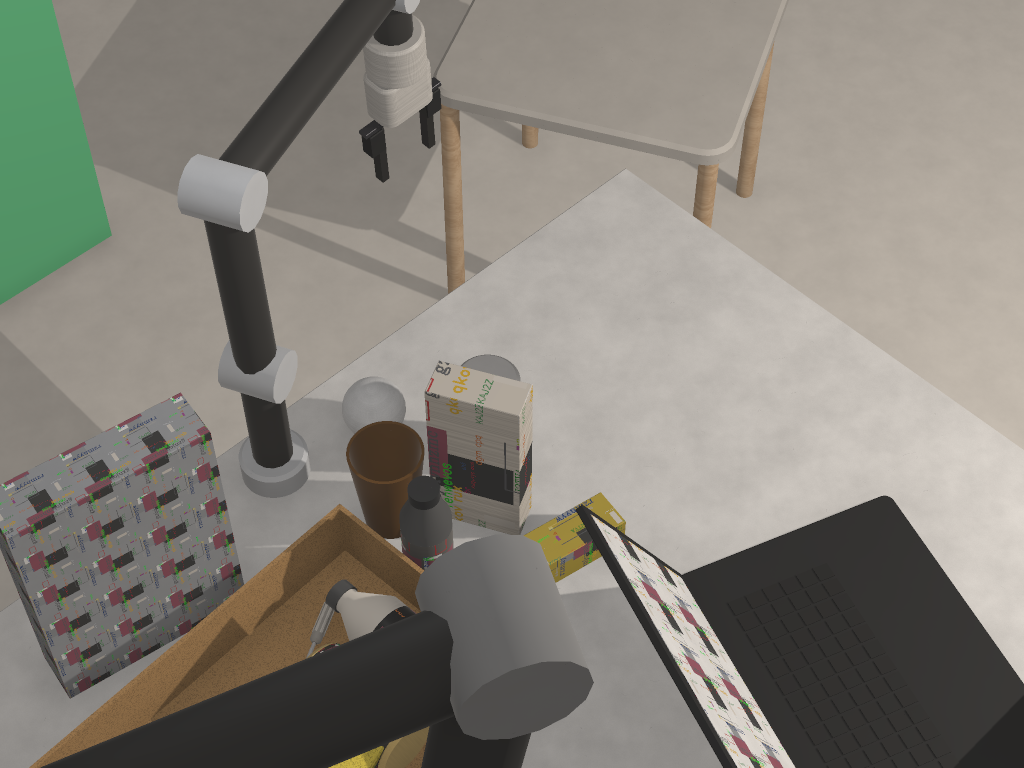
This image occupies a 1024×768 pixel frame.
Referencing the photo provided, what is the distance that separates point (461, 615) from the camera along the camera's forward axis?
102.0 centimetres

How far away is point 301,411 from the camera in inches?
75.59

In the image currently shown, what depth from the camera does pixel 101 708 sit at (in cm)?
161.7

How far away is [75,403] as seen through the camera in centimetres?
277.0

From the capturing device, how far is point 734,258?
6.744 ft

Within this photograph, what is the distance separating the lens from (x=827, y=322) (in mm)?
1996

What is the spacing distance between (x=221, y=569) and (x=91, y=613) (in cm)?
13.5

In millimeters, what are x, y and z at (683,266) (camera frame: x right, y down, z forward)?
(195, -133, 2048)

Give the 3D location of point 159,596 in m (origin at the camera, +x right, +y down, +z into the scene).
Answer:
(-0.328, 0.198, 1.682)

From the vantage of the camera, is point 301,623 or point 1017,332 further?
point 1017,332

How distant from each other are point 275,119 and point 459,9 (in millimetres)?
1822

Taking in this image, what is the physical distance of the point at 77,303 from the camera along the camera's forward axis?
289.6cm

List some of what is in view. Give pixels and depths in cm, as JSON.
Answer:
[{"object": "screwdriver", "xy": [321, 626], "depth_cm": 173.9}, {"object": "box", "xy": [481, 445], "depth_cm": 171.8}]

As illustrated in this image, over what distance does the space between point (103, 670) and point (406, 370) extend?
1.527ft

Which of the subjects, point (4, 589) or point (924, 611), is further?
point (4, 589)

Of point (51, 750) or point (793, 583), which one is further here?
point (793, 583)

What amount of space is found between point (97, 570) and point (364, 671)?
0.643 metres

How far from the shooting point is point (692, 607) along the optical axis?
1.716m
